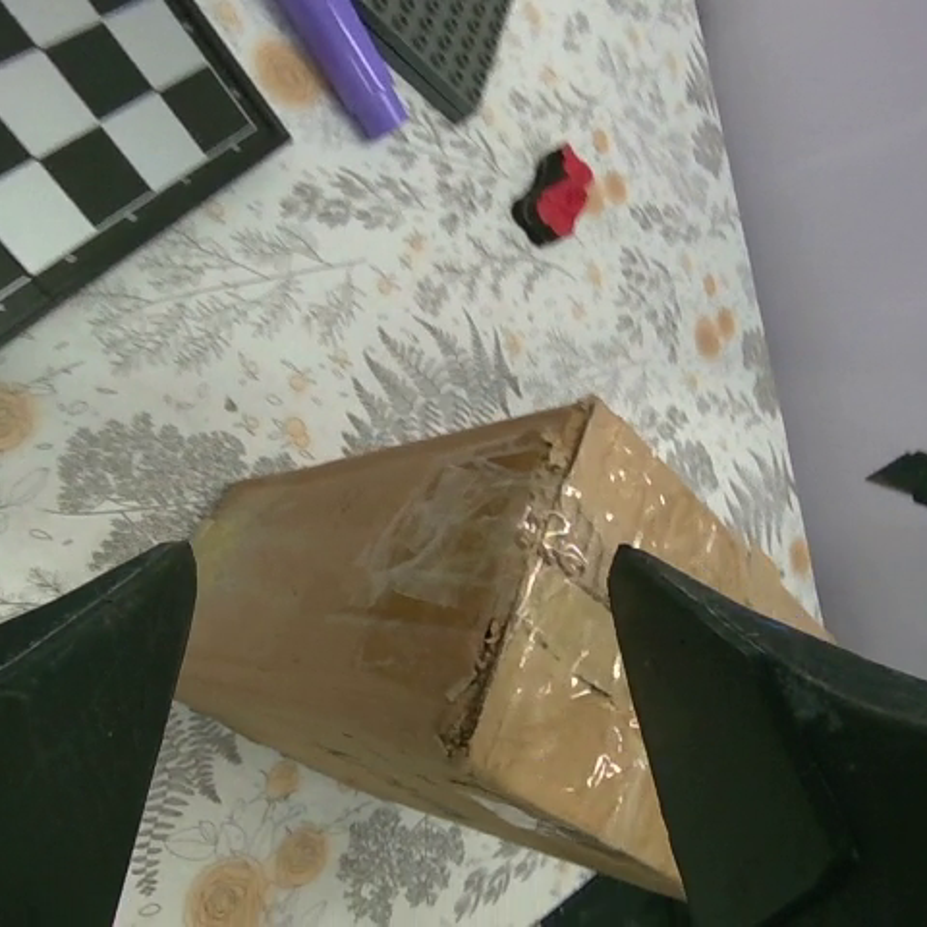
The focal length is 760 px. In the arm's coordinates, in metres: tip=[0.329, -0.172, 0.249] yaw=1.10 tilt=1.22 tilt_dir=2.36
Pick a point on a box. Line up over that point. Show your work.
Box: pixel (406, 626)
Where the gripper would land: (69, 603)
Error right in the picture ~ 0.030 m
Error up in the picture ~ -0.011 m
Picture right, in the arm's axes = (cos(yaw), sin(yaw)) = (cos(1.10), sin(1.10)) = (0.454, 0.891)
Picture up, in the arm's axes = (-sin(yaw), cos(yaw)) = (-0.891, 0.454)
Move = error right * picture right + error up * picture up = 0.030 * (0.454, 0.891) + (-0.011) * (-0.891, 0.454) = (0.023, 0.022) m
Goal = tip + move = (0.329, -0.172) + (0.023, 0.022) = (0.352, -0.150) m
Distance to move = sqrt(0.023**2 + 0.022**2) = 0.032 m
Lined up already (within 0.02 m)? 0.032 >= 0.02, so no
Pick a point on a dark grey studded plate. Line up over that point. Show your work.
Dark grey studded plate: pixel (439, 43)
Where the gripper would land: (69, 603)
Error right in the picture ~ 0.173 m
Error up in the picture ~ 0.351 m
Picture right, in the arm's axes = (cos(yaw), sin(yaw)) = (cos(1.10), sin(1.10)) = (0.454, 0.891)
Picture up, in the arm's axes = (-sin(yaw), cos(yaw)) = (-0.891, 0.454)
Move = error right * picture right + error up * picture up = 0.173 * (0.454, 0.891) + 0.351 * (-0.891, 0.454) = (-0.234, 0.313) m
Goal = tip + move = (0.329, -0.172) + (-0.234, 0.313) = (0.095, 0.141) m
Distance to move = sqrt((-0.234)**2 + 0.313**2) = 0.391 m
Lined up already (within 0.02 m)? 0.391 >= 0.02, so no
